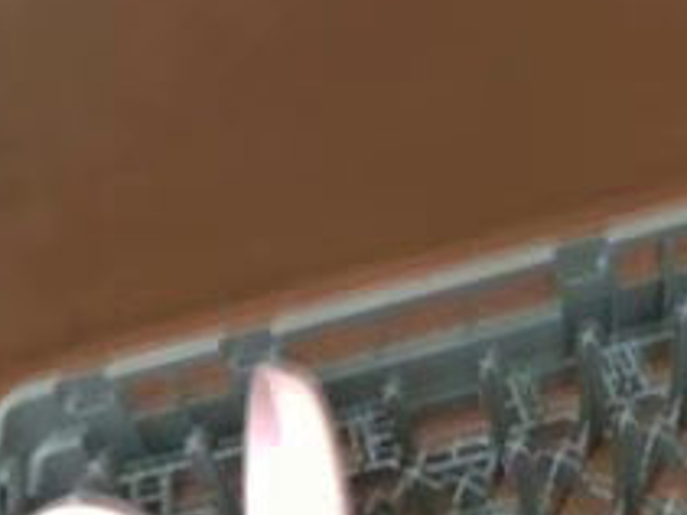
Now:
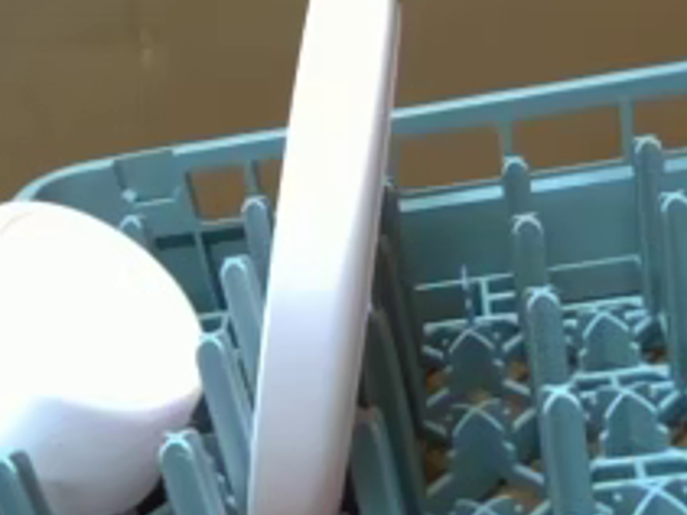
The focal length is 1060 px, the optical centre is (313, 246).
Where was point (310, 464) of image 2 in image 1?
out of view
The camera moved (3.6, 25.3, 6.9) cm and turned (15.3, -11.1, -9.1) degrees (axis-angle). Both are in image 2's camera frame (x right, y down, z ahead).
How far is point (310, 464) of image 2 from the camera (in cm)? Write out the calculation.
In image 1: out of view, so can't triangulate
Depth: about 25.2 cm
